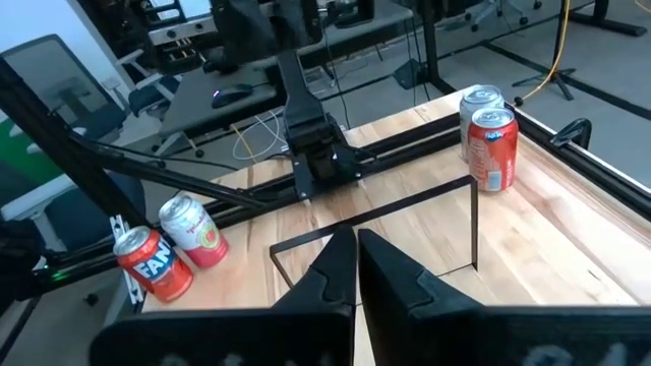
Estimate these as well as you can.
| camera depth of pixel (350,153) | 0.644 metres. |
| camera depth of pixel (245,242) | 0.588 metres. |
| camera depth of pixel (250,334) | 0.034 metres. |
